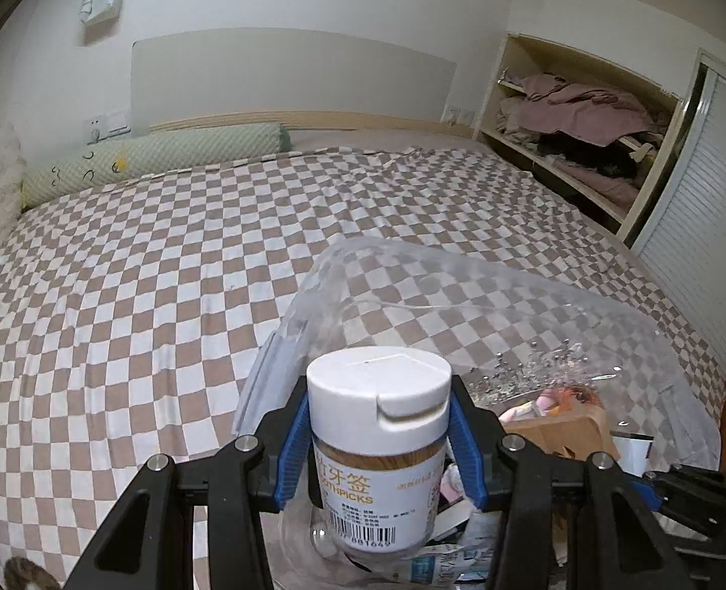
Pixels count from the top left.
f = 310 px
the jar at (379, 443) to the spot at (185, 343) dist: 14.5 inches
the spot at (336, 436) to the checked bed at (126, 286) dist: 19.8 inches
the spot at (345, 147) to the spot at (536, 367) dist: 32.3 inches
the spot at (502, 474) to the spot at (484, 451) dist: 0.3 inches
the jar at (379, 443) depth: 3.3 inches
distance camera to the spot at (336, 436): 3.5 inches
